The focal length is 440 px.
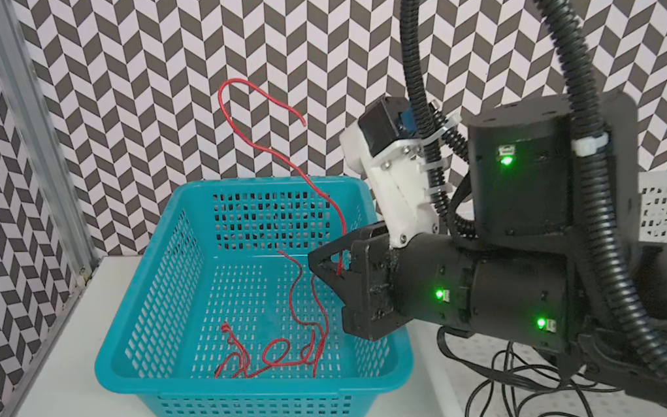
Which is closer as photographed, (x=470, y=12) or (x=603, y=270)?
(x=603, y=270)

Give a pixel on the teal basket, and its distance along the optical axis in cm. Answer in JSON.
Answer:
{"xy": [257, 413], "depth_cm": 37.5}

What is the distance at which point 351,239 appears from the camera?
33.4cm

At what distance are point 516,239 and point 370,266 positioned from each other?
9.6cm

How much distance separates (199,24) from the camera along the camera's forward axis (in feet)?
1.897

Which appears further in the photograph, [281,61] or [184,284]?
[281,61]

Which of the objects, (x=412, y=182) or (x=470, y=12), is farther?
(x=470, y=12)

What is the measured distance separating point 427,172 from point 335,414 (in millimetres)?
219

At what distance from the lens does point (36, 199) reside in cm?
56.5

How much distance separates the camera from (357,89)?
24.79 inches

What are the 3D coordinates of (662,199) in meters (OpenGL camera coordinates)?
(0.439, 0.007, -0.680)

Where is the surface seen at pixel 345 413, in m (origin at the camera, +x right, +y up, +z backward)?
(0.010, -0.173, -0.382)

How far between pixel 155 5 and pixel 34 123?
0.216 m

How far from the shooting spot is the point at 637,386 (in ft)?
0.728

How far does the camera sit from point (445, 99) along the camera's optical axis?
25.42 inches

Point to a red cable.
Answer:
[299,176]

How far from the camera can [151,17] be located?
56.6 centimetres

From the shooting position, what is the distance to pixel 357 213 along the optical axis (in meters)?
0.598

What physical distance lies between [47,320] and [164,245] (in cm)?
25.1
